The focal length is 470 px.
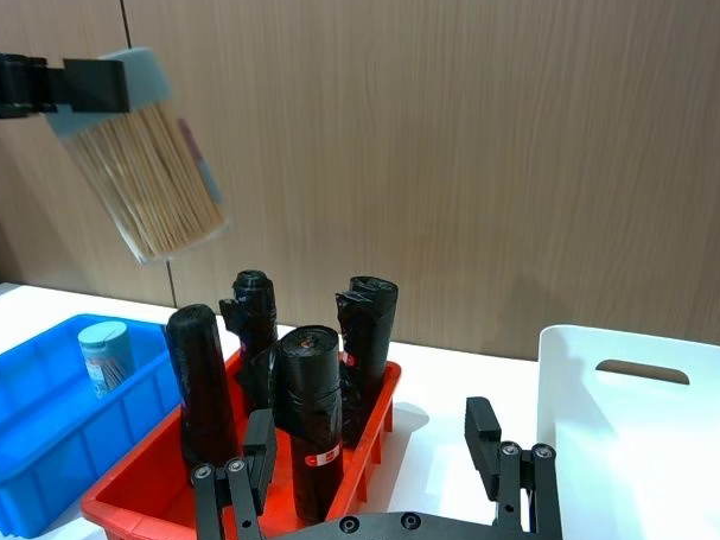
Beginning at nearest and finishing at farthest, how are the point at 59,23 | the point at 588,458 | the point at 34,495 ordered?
1. the point at 34,495
2. the point at 588,458
3. the point at 59,23

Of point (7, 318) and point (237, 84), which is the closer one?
point (237, 84)

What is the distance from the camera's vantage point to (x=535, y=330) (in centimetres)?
59.8

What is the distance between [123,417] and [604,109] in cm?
57.8

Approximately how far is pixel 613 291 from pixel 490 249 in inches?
5.94

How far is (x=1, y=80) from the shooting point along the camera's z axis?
15.1cm

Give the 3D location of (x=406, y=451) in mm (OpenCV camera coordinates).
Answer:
(46, 181, 464)

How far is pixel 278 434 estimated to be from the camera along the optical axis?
47.0 cm

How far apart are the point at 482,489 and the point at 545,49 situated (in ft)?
1.452

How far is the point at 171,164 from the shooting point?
19.9cm

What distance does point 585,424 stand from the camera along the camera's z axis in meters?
0.475

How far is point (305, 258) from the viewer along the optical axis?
0.662 metres

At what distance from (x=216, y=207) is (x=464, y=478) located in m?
0.350

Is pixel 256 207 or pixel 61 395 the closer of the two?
pixel 61 395

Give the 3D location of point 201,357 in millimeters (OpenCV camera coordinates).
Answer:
(-126, 70, 369)

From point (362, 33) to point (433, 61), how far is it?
8.9cm

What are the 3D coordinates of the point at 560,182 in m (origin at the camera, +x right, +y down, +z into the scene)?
(0.226, -0.099, 0.526)

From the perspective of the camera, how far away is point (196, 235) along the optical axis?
0.688 ft

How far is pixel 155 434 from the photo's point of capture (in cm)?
38.1

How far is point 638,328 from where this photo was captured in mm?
556

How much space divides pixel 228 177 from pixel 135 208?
476 millimetres

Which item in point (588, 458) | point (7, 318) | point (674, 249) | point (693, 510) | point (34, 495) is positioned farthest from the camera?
point (7, 318)
